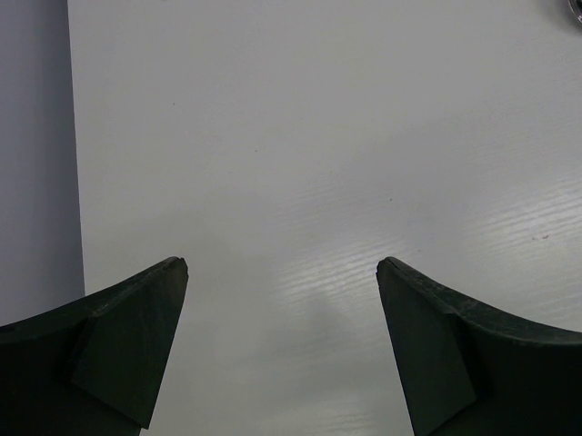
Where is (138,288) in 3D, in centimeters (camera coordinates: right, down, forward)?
(-4.5, 1.9, 10.3)

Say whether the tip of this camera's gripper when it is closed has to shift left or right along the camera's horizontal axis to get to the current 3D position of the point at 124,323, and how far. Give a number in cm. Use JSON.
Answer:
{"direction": "left", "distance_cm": 3.9}

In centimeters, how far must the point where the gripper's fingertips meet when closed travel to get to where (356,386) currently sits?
13.9

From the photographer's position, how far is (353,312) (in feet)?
0.821

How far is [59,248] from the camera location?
1.115 ft

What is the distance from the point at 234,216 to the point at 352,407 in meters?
0.165

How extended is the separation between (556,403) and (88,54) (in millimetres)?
463

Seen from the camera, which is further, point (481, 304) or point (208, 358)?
point (208, 358)

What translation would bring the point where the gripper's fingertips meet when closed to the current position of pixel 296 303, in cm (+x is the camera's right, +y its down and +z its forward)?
(0.8, 4.3, 11.3)

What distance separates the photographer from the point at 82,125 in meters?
0.357

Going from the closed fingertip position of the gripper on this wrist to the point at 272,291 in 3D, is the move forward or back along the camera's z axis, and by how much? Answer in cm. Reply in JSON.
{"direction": "forward", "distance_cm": 11.9}

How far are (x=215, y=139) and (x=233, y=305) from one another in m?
0.144

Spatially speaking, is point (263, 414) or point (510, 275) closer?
point (510, 275)

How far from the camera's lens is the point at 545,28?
0.258 metres

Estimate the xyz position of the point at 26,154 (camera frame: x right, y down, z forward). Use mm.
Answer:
(-259, -66, 341)

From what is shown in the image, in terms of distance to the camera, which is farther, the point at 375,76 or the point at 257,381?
the point at 375,76

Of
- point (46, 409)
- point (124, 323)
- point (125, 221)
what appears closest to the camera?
point (46, 409)

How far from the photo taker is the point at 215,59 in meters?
0.330

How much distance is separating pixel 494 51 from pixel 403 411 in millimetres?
265

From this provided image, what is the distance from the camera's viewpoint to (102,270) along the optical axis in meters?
0.314

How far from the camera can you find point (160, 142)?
12.86 inches

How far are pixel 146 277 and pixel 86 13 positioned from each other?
0.417m

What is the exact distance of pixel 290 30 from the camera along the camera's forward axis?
315 mm

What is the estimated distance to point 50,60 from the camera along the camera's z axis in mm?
396

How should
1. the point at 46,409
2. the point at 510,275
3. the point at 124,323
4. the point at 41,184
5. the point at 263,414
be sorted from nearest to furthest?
the point at 46,409, the point at 124,323, the point at 510,275, the point at 263,414, the point at 41,184

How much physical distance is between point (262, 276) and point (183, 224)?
85 millimetres

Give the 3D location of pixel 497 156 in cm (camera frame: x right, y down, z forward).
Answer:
(14.3, -4.7, 24.7)
